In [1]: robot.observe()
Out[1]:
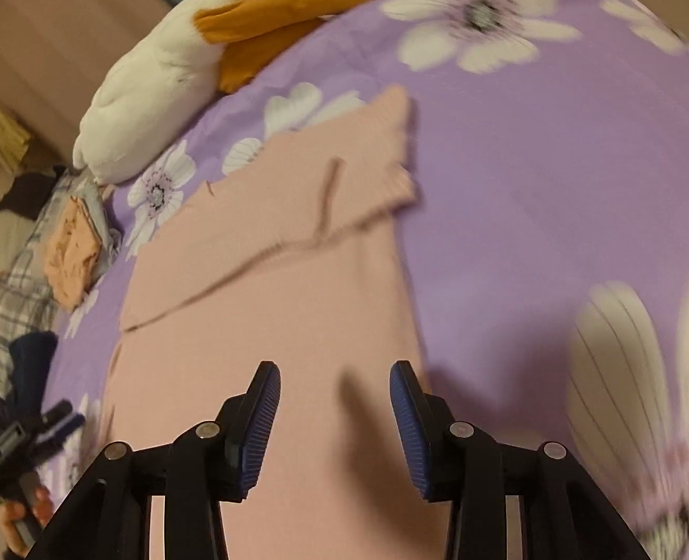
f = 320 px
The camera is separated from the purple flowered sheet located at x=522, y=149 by 17.9 centimeters.
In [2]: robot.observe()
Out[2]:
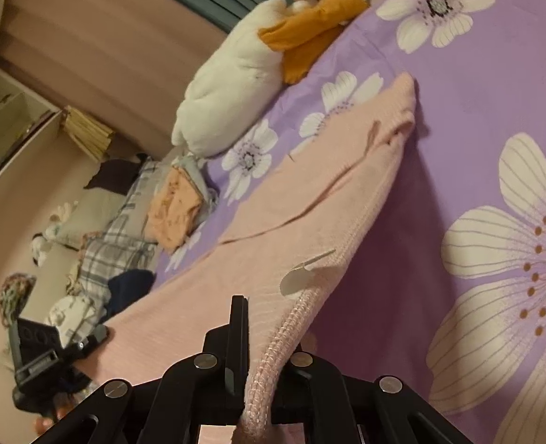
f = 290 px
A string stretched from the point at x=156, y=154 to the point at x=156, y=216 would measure 112.1 centimeters.
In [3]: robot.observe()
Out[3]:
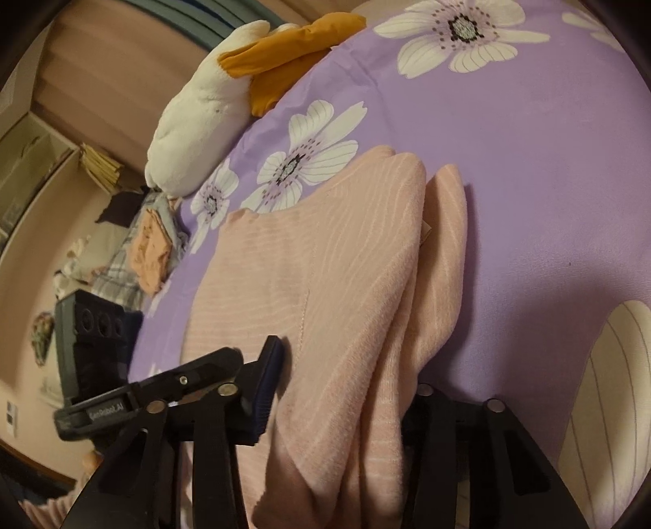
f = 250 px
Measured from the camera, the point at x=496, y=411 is 6.1 centimeters away.
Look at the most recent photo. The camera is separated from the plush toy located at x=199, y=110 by 35.6 centimeters.
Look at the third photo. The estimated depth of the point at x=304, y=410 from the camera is 7.4 centimeters.
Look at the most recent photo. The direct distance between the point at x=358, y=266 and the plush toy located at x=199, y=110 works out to 48.4 centimeters.
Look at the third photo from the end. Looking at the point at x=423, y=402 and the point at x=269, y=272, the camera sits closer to the point at x=423, y=402.
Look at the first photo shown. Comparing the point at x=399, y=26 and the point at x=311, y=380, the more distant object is the point at x=399, y=26.
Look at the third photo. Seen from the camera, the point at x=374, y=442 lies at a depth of 6.5 centimeters.
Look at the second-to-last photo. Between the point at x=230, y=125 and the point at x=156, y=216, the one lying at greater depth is the point at x=156, y=216.
